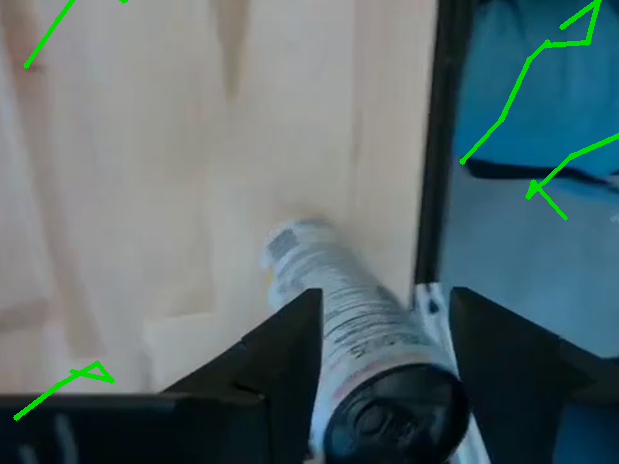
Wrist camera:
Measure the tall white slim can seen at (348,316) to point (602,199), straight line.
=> About 57.5 cm
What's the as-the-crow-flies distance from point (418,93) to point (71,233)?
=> About 22.1 cm
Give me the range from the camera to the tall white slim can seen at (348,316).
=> About 15.6 cm
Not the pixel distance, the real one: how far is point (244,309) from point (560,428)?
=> About 24.0 cm
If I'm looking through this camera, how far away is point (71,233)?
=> About 24.6 cm
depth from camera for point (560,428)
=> About 5.7 cm
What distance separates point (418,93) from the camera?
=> About 26.1 cm
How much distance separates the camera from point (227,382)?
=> About 6.1 cm
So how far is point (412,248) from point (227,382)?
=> About 24.9 cm
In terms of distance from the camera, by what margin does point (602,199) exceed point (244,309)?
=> About 27.3 cm
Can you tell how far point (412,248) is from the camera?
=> About 29.5 cm
